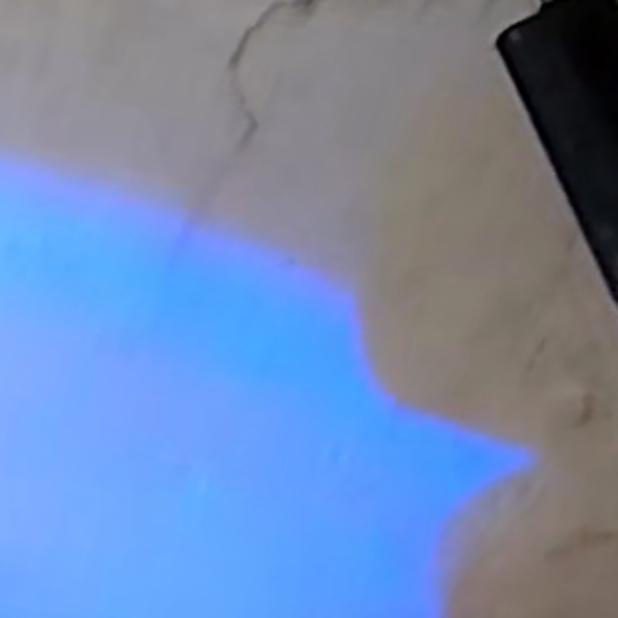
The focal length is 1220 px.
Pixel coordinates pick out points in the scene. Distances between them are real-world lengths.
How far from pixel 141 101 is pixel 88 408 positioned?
72 mm

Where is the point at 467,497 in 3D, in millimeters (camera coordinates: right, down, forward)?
(37, 45, 286)

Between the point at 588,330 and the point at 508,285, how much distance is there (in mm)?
22

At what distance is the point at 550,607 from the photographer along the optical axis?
0.936 feet

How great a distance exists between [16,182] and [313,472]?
95 mm

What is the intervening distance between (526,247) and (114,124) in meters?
0.100

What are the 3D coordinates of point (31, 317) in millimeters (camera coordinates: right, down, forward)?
(-64, 2, 282)

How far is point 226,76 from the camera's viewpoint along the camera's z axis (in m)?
0.288

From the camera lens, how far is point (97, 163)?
284mm

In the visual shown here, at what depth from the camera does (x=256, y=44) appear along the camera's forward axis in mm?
290

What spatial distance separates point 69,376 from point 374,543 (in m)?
0.081

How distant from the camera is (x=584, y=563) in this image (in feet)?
0.940

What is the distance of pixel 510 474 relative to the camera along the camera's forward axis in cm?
28.7

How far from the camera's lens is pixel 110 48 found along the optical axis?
0.286 metres

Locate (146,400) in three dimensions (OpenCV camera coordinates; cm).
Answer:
(-3.8, 2.1, 28.3)

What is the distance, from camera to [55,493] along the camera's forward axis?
0.923ft

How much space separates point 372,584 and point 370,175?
96 mm

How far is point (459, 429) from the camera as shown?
28.6 centimetres
